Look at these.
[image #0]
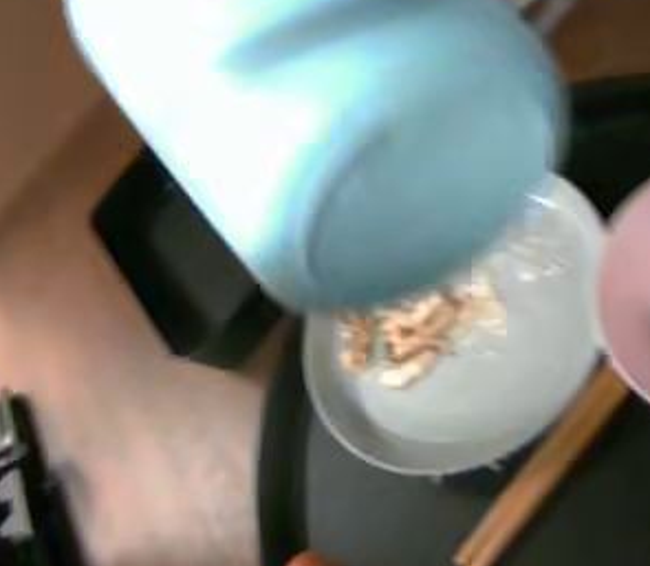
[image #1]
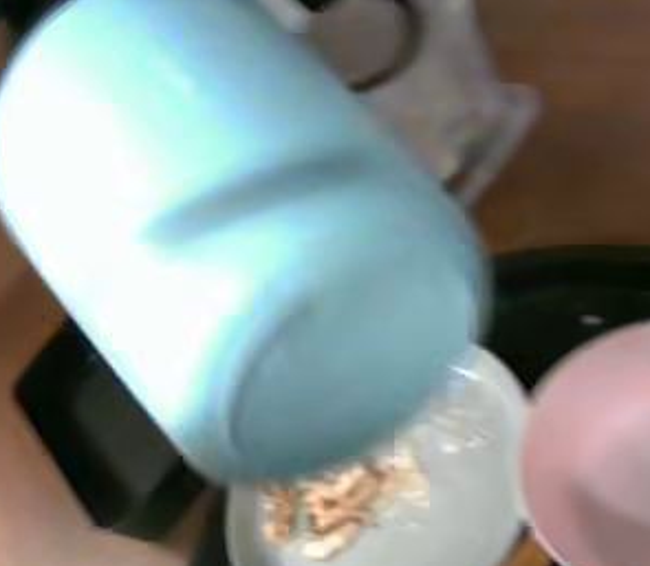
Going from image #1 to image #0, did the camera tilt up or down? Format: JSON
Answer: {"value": "down"}
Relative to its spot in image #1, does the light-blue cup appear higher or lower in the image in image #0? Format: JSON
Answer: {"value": "higher"}
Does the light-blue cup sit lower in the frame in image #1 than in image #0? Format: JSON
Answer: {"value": "yes"}
